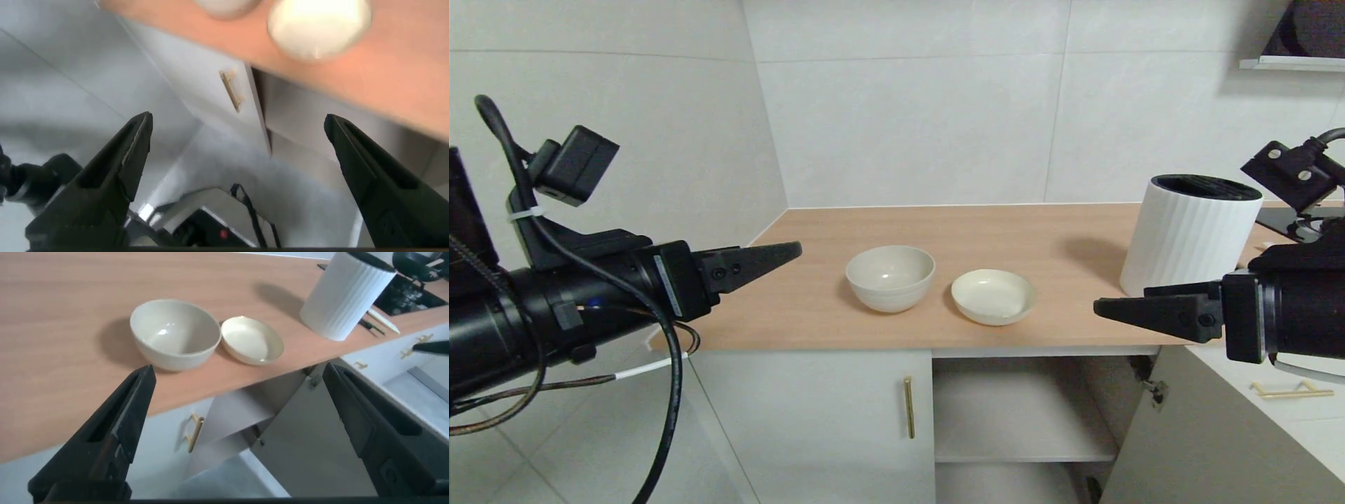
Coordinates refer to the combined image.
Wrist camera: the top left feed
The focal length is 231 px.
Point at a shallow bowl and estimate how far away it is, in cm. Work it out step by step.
Pixel: (319, 24)
Edges: (268, 30), (365, 30)
Size in pixels = 365 - 268 = 97 px
Actual size: about 13.6 cm
Depth = focal length * actual size / size in pixels = 231 * 13.6 / 97 = 32.4 cm
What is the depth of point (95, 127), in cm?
73.3
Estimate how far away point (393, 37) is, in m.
0.325
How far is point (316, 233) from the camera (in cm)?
88.3
